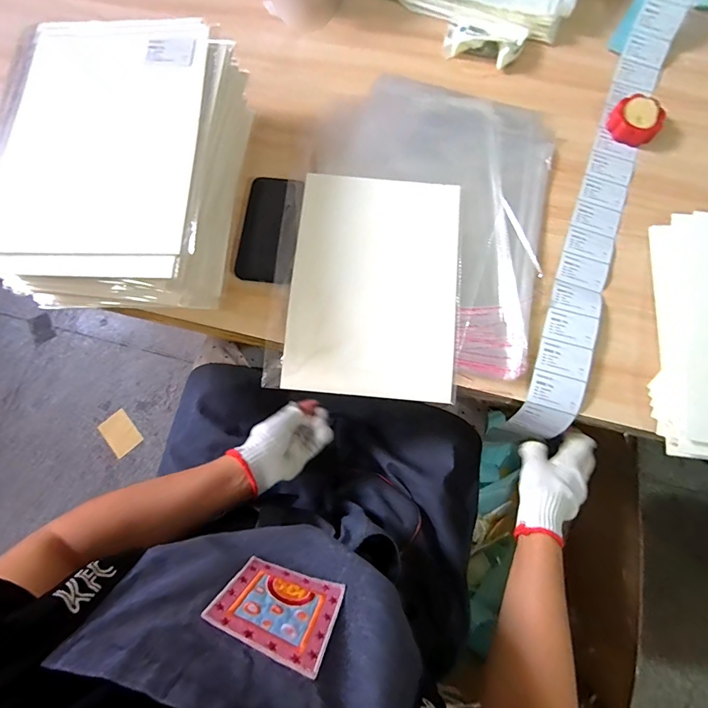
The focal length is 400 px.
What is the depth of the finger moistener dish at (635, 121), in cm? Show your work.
Opposite edges: (653, 97), (617, 142)
Actual size ≈ 7.9 cm
Size in the image = √((653 - 617)² + (142 - 97)²) = 58 px
Depth = focal length · actual size / size in the image = 400 · 7.9 / 58 = 54.5 cm
